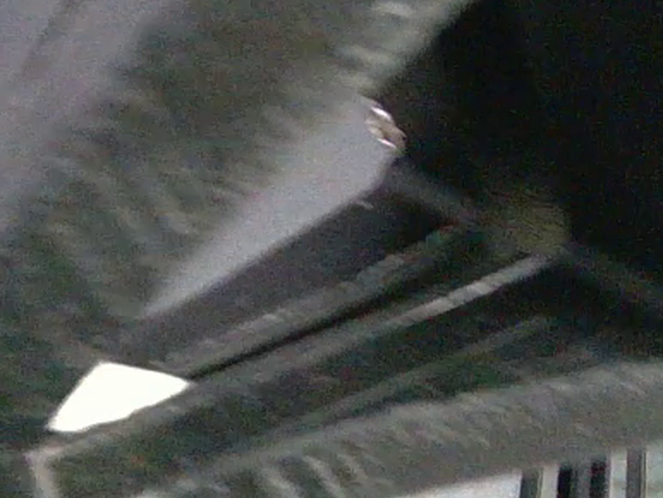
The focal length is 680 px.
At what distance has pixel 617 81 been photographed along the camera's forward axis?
0.142 feet

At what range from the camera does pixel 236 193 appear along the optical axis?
31 millimetres

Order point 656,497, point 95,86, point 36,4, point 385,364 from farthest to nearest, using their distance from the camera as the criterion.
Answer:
point 656,497
point 36,4
point 385,364
point 95,86

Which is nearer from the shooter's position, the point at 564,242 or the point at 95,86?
the point at 95,86

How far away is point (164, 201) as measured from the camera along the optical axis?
3.0 cm

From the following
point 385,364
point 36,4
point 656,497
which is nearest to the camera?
point 385,364

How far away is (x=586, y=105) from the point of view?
4.7cm

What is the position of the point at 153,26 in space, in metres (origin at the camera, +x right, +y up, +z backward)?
(-0.007, 0.009, -0.025)

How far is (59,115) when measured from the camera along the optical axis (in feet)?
0.090

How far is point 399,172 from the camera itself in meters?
0.074

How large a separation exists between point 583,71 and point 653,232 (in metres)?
0.013

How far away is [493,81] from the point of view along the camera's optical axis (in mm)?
53

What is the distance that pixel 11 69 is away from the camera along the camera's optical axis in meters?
0.232

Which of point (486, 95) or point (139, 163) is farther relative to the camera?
point (486, 95)

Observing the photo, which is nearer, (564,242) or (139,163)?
(139,163)

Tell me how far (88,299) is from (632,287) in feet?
0.133

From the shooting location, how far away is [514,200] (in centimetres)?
6.0

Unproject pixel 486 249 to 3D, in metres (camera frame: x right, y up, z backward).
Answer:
(0.014, 0.000, -0.062)

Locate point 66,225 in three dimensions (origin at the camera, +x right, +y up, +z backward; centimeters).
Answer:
(-1.2, 0.1, -2.9)

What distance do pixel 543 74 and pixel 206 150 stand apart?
2.9 cm
